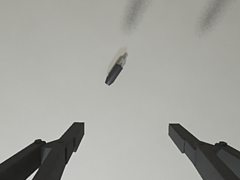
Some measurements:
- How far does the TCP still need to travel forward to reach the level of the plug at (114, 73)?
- 0.083m
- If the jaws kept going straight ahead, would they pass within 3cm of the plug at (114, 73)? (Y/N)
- N
